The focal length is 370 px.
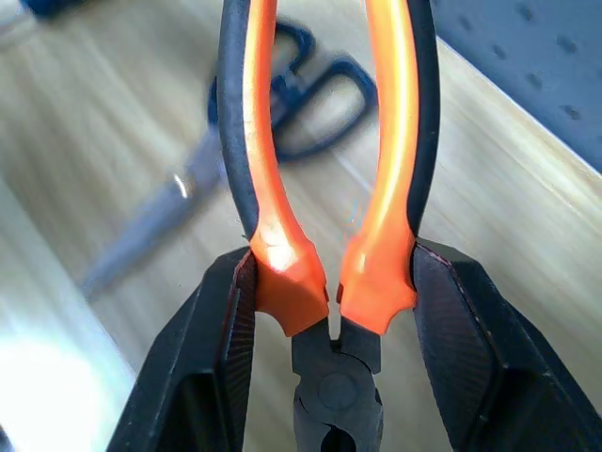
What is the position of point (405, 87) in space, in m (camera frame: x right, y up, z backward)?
(0.027, 0.034, -0.090)

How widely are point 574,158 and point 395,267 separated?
0.173 meters

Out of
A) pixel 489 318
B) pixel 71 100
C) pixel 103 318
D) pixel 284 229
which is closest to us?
pixel 489 318

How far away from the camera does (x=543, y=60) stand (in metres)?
0.187

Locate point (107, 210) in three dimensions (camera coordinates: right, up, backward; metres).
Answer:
(-0.095, 0.007, -0.185)

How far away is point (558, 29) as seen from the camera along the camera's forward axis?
173 mm

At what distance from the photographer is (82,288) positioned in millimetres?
173

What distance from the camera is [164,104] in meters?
0.204

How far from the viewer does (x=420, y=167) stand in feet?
0.299

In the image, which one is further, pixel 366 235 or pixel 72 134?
pixel 72 134

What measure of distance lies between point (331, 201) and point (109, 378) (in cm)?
13.0

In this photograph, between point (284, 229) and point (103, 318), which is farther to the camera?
point (103, 318)

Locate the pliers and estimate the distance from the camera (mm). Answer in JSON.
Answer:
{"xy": [267, 253], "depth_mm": 90}

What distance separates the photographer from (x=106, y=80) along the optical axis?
20.9 centimetres

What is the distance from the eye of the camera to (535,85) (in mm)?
197

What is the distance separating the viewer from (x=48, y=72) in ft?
0.689

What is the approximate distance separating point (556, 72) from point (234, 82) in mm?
179

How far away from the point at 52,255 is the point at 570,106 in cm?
27.0
